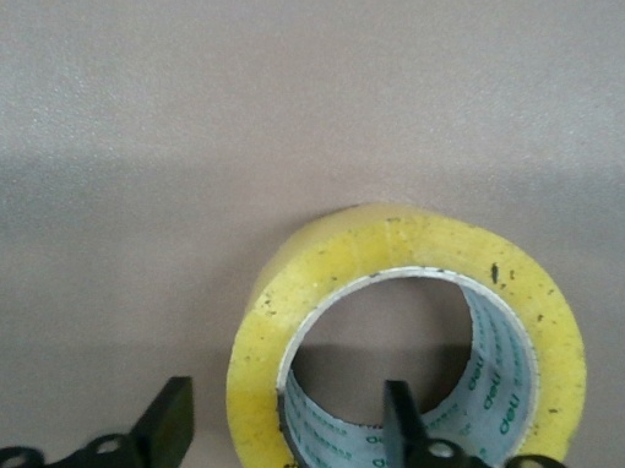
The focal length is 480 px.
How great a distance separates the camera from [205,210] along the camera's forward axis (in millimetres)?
179

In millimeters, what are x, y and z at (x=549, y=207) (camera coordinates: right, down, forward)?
(92, -10, 182)

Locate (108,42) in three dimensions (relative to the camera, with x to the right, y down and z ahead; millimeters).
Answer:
(-73, -68, 169)

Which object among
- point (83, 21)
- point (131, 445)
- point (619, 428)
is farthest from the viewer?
point (619, 428)

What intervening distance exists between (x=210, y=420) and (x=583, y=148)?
181 mm

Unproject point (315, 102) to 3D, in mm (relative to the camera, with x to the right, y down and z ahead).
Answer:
(1, -48, 174)

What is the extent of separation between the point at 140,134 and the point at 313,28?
0.241 ft

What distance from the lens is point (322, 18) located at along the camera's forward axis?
170 millimetres

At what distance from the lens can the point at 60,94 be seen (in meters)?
0.171

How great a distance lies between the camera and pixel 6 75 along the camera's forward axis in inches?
6.69

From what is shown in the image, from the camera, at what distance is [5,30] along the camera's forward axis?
168 millimetres

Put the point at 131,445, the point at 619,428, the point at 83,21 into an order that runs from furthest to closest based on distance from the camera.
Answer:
1. the point at 619,428
2. the point at 83,21
3. the point at 131,445

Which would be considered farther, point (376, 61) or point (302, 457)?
point (376, 61)

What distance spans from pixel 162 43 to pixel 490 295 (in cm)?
14.0

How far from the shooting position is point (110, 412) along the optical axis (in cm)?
18.9

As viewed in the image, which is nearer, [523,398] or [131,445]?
[131,445]

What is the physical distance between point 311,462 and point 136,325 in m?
0.085

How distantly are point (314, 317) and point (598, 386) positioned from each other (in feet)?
0.445

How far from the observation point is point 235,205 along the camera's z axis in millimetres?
179

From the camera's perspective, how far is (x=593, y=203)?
0.182 metres

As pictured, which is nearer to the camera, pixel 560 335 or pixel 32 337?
pixel 560 335

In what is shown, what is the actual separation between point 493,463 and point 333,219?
9.5 cm

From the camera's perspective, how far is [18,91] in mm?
171
